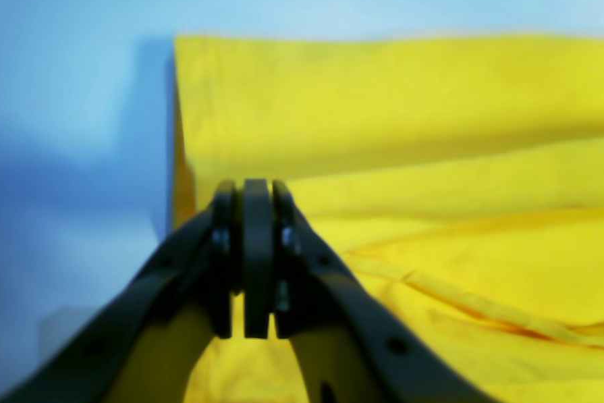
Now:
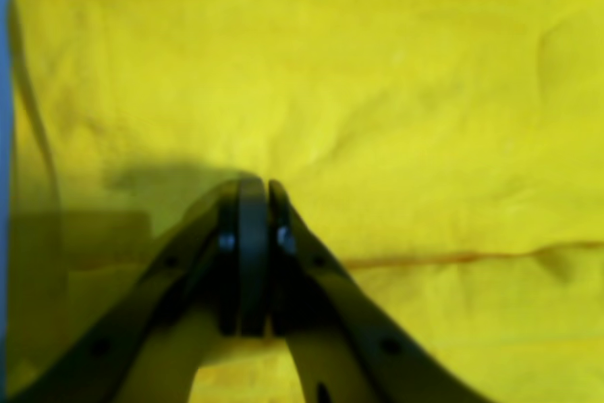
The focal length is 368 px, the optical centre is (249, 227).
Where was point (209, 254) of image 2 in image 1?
on the gripper
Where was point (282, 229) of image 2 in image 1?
on the gripper
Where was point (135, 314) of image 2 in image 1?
on the gripper
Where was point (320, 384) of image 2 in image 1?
on the gripper
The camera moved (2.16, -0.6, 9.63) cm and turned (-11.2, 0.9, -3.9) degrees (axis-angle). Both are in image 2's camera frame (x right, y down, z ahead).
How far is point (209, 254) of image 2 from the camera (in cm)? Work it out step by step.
Match in image 1: it moves with the camera, so can't triangulate
Depth ≈ 9.2 cm
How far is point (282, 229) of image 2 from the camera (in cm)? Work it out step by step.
Match in image 1: it moves with the camera, so can't triangulate
Depth ≈ 9.6 cm
